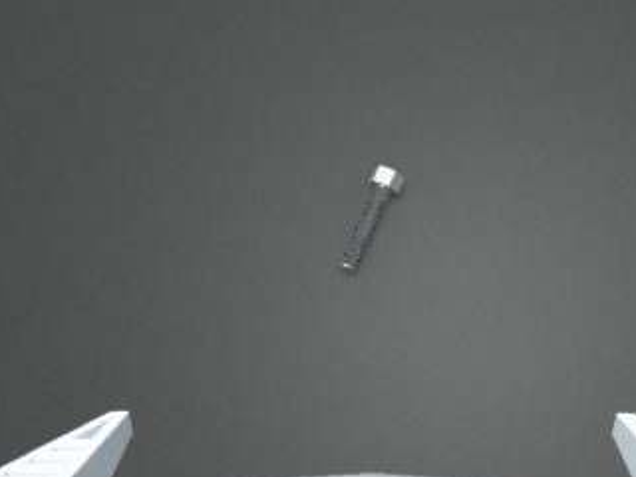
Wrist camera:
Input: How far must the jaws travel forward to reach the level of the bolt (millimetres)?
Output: ~205 mm
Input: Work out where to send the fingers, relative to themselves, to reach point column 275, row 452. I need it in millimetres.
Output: Left 53 mm, down 126 mm, forward 147 mm
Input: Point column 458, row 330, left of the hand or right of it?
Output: Right
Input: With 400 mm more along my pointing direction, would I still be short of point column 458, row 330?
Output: No
